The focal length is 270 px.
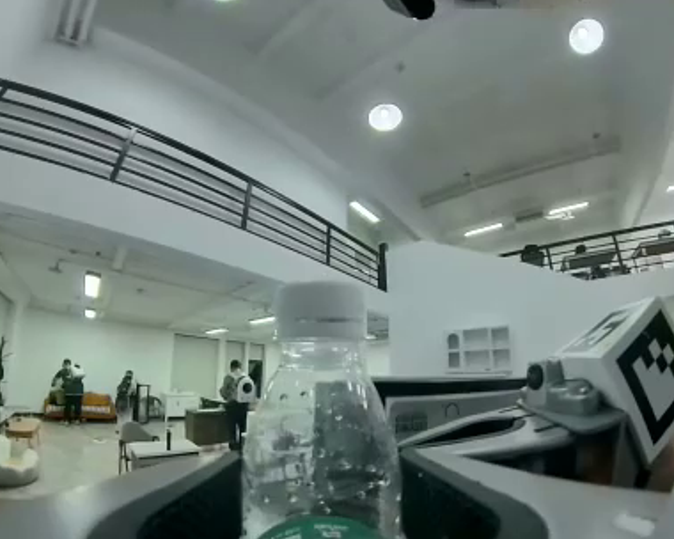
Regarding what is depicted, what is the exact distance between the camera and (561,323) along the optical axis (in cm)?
311.8

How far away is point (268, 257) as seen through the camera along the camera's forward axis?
3193 millimetres

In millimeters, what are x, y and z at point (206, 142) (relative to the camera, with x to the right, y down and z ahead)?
(-1615, -1671, 3136)

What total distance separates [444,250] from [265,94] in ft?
13.263

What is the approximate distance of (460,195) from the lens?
6.615 m

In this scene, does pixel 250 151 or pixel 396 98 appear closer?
pixel 250 151

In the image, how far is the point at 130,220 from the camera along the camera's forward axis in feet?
6.764

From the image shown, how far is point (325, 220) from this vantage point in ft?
14.581

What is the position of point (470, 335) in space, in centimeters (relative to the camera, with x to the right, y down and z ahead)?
(209.5, 97.2, 383.8)

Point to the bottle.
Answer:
(320,515)

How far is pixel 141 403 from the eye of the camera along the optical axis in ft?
15.608

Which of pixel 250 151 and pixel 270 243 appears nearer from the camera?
pixel 270 243

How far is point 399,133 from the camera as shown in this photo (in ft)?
17.118

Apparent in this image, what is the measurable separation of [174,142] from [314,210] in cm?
233.7

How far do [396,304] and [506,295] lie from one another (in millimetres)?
1925

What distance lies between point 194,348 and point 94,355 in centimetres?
234.0

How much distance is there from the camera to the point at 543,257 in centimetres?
484.9

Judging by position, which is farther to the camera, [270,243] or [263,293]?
[263,293]
